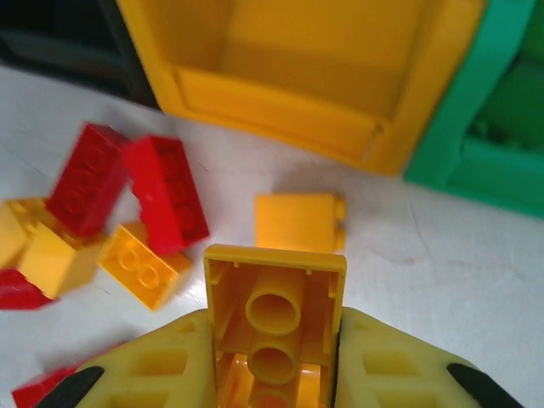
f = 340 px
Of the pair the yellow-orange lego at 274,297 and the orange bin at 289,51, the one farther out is the orange bin.
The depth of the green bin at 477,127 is 15cm.
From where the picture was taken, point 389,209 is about 18cm away.
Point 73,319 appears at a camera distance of 24cm.
